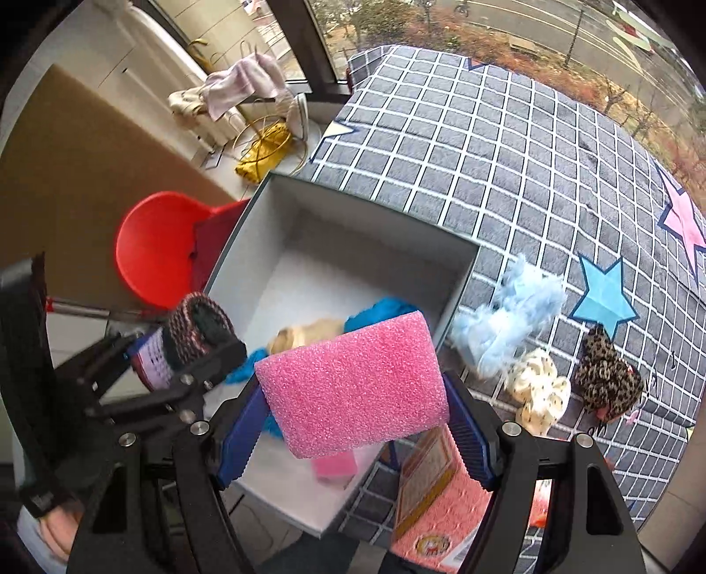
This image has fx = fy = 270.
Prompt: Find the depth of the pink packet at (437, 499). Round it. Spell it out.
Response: twelve centimetres

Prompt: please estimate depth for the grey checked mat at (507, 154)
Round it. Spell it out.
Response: twenty-nine centimetres

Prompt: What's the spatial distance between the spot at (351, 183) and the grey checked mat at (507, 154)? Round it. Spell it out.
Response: twenty-two centimetres

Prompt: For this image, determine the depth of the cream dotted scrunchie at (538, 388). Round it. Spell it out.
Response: twenty-one centimetres

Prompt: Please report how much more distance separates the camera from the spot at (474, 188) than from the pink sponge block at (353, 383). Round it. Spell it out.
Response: nineteen centimetres

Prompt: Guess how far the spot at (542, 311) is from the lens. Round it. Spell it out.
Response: twenty-two centimetres

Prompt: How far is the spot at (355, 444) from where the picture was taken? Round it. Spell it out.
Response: ten centimetres

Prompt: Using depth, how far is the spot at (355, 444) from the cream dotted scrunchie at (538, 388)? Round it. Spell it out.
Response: twenty-one centimetres

